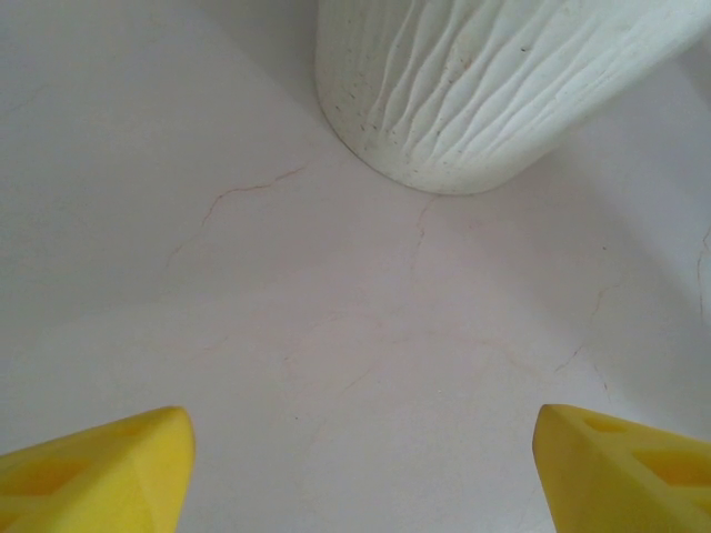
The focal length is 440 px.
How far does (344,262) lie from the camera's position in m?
0.328

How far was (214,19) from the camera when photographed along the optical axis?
1.218 feet

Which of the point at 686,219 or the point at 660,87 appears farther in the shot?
the point at 660,87

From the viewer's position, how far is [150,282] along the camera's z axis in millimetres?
294

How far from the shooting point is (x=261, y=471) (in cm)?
27.3

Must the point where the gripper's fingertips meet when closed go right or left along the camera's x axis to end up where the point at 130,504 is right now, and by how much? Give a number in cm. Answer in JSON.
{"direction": "left", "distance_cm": 3.9}

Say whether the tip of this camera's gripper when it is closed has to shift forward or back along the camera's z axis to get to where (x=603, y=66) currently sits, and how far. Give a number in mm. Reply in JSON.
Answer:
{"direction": "forward", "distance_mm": 116}

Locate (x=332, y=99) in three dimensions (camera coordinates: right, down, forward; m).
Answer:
(-0.018, -0.127, 0.333)

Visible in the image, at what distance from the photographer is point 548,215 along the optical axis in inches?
15.01

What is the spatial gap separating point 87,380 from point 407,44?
27.3 cm

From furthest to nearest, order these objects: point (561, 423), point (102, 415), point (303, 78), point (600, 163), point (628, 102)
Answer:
point (628, 102) → point (600, 163) → point (303, 78) → point (102, 415) → point (561, 423)

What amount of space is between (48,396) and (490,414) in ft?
0.953

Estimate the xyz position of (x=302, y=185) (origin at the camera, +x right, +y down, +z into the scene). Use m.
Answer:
(-0.042, -0.062, 0.340)

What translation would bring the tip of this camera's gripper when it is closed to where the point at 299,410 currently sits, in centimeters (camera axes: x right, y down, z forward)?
(-3.9, 6.1, 19.6)

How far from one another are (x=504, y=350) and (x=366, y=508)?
0.496 ft

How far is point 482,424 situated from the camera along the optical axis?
1.025 ft

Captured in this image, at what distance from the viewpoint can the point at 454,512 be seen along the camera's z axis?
0.953 ft

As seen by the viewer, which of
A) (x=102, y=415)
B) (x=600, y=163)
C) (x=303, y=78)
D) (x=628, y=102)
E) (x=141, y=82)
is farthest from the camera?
(x=628, y=102)

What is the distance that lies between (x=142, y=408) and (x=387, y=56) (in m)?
0.258

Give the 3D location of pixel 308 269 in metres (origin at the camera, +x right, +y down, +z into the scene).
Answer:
(-0.035, 0.003, 0.320)

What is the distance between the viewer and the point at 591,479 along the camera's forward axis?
0.237 feet

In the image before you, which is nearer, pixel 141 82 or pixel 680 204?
pixel 141 82

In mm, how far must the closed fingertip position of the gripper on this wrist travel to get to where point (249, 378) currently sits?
212

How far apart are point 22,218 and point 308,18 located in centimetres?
28.2

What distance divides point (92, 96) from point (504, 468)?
0.408 m

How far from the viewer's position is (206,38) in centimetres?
36.3

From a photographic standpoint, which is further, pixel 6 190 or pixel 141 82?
pixel 141 82
